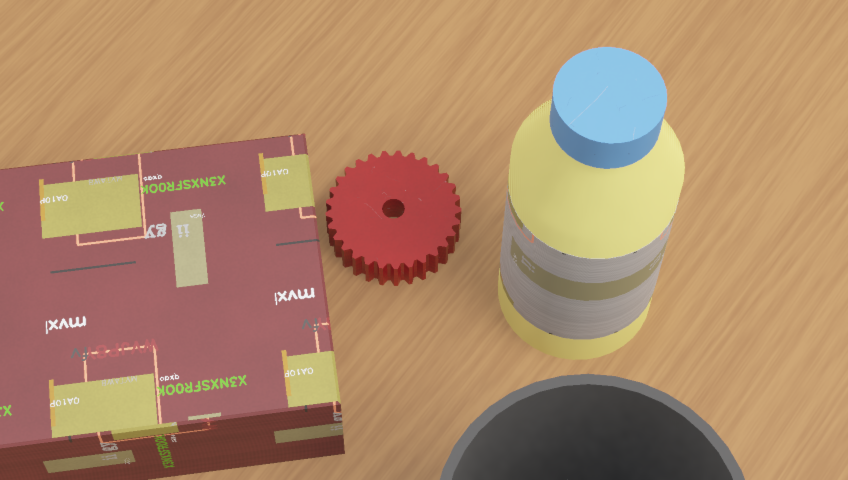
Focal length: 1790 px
Please tell me whether the bottle at pixel (589,207) or the gear at pixel (388,237) is farther from the camera. Reply in plain English. -> Looks like the gear.
In this picture, how far from the camera is the spot at (187,194)? Reply in plain English. -> Roughly 54.1 cm.
Give me the depth of the spot at (26,7). Reply in plain English. -> Roughly 62.2 cm from the viewpoint.
what is distance of the spot at (52,427) to the camera
Reply in plain English. -> The spot at (52,427) sits about 50.5 cm away.
Estimate the real-world distance between the spot at (687,160) and the gear at pixel (388,237). Reply in plain English. -> It's about 10.6 cm.
How far away from the viewer does the spot at (567,3) sit? Reply in plain English. -> It's about 62.4 cm away.
I want to know how far the spot at (698,164) is from the camera. Reply in plain English. -> The depth is 59.4 cm.
What is the distance between the camera and the spot at (790,0)? Reply in plain English. -> Somewhere near 62.6 cm.
